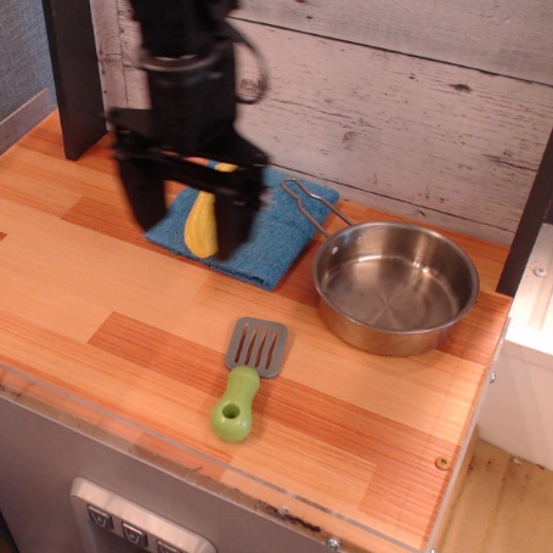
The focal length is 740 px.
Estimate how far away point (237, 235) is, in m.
0.411
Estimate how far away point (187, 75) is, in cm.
34.7
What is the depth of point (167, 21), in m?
0.339
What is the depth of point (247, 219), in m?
0.411
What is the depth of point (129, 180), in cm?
41.3
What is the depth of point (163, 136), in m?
0.382
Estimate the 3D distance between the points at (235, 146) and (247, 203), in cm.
3.0
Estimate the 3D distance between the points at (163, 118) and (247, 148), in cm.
4.5
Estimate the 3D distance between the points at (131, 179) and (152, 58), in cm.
7.8
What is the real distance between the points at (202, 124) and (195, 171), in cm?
2.8
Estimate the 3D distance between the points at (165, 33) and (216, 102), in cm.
4.8
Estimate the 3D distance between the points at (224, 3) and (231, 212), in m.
0.100
